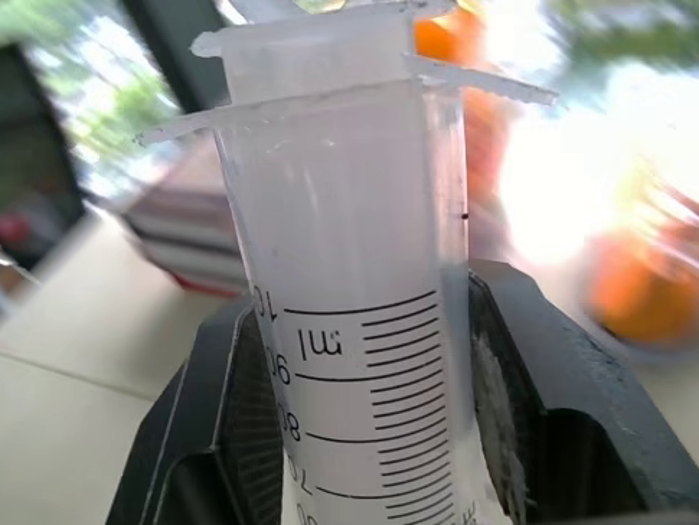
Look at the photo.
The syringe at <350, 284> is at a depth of 76 mm.
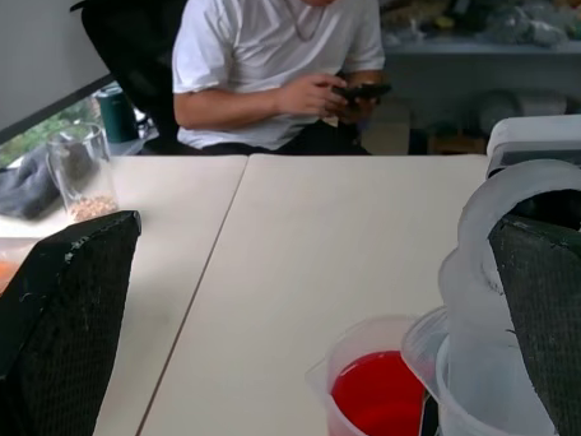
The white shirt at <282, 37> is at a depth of 1066 mm.
